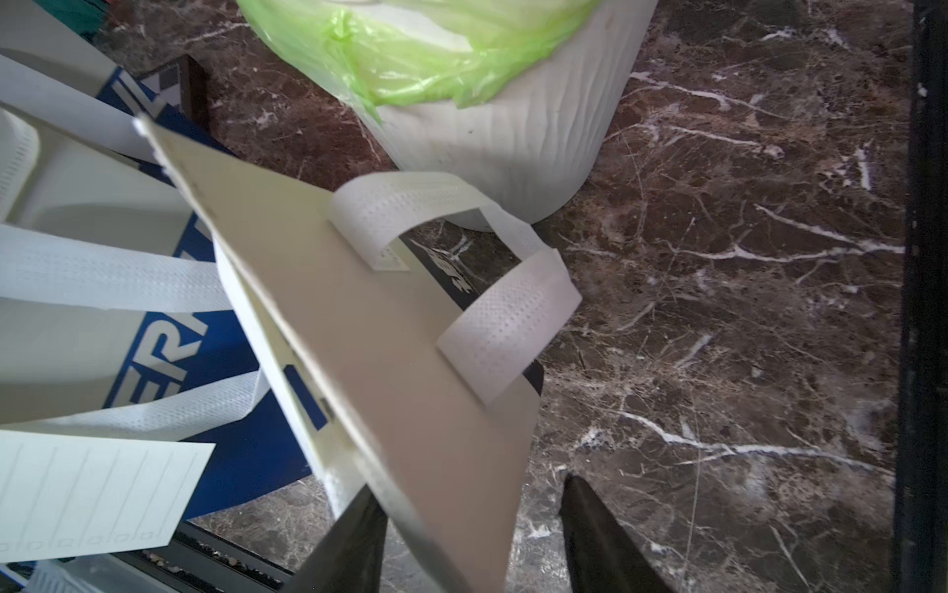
Operator: How far are the gripper fingertips from the thin white paper receipt strip seen at (90, 495), in centimeters?
Robot: 20.0
